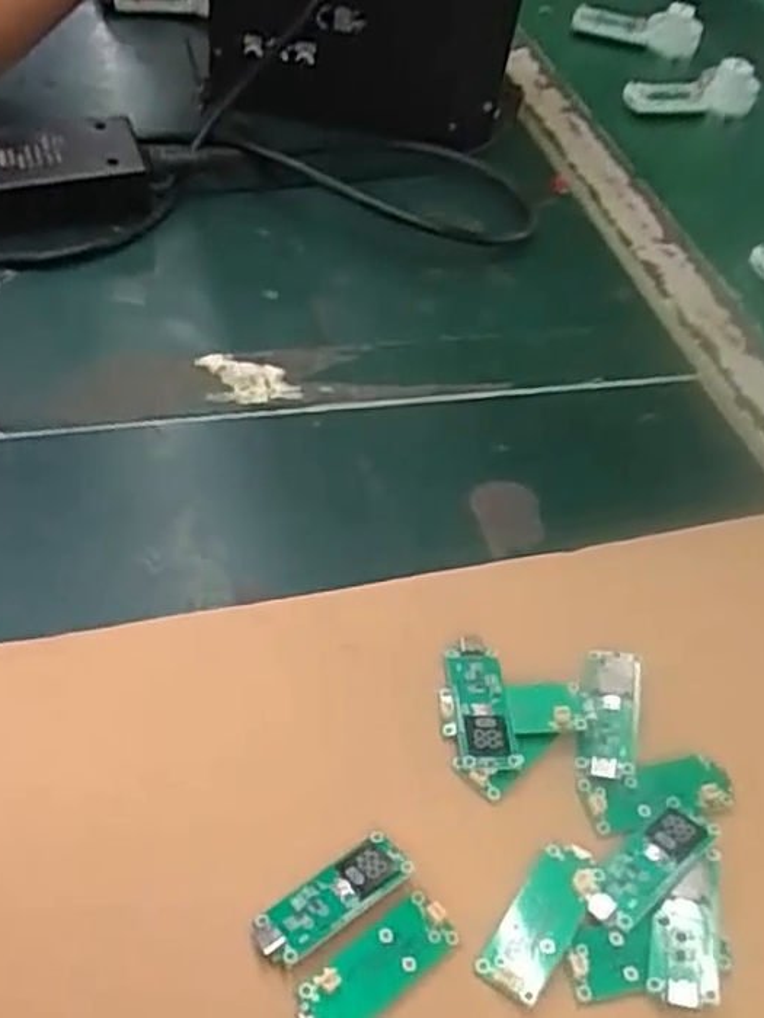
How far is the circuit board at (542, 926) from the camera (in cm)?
28.7
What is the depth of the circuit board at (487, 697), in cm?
33.3
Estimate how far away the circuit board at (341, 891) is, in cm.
28.7
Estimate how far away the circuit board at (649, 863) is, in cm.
29.8
